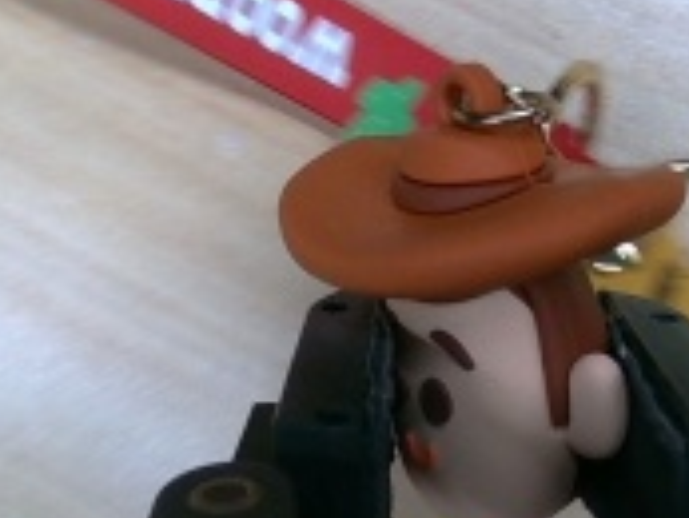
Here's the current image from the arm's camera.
- closer to viewer the point at (551, 412) vs the point at (121, 396): point at (551, 412)
- closer to viewer the point at (583, 300) vs the point at (252, 141): point at (583, 300)
- camera range to the point at (213, 416) (millimetres): 141
- viewer distance to the point at (436, 25) (millimetres): 138
- depth reading for the point at (177, 161) (millimetres): 141
